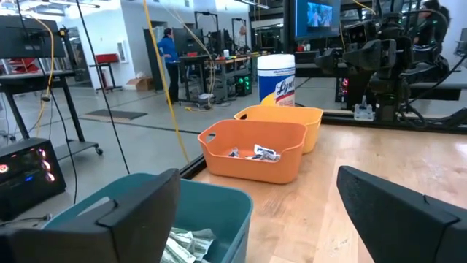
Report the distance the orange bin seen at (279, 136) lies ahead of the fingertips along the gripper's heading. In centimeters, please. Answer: Close to 40.7 cm.
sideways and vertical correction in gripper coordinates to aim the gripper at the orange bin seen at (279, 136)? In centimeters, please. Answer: The gripper should go 8.9 cm to the right and 13.2 cm down.
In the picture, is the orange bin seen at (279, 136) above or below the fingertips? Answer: The orange bin seen at (279, 136) appears above the fingertips in the picture.
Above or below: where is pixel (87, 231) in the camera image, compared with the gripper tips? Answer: Pixel (87, 231) appears below the gripper tips in the camera image.
